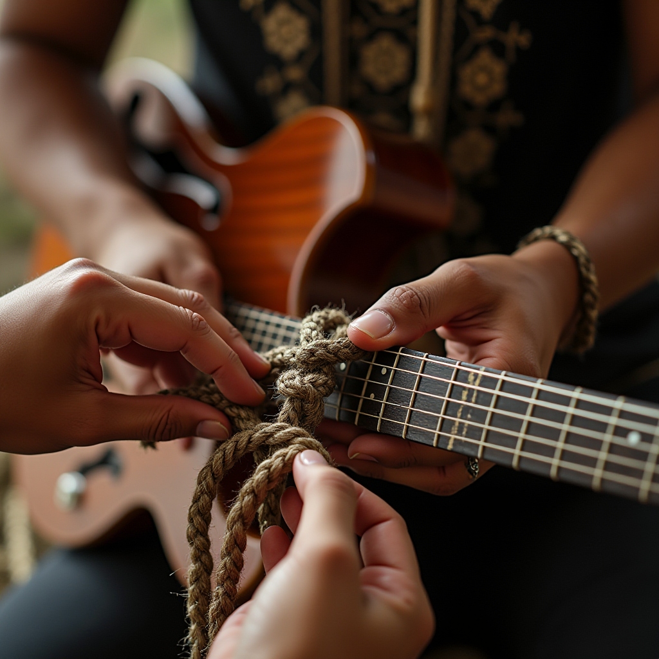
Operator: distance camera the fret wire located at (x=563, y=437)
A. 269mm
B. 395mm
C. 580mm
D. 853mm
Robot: B
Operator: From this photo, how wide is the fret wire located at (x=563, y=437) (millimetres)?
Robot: 3mm
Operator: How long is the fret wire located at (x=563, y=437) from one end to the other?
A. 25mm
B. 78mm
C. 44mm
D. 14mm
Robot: C
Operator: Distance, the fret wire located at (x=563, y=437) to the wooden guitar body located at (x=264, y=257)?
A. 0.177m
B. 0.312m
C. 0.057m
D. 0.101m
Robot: B
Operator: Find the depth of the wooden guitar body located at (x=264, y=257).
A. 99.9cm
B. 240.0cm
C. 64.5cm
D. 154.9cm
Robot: C
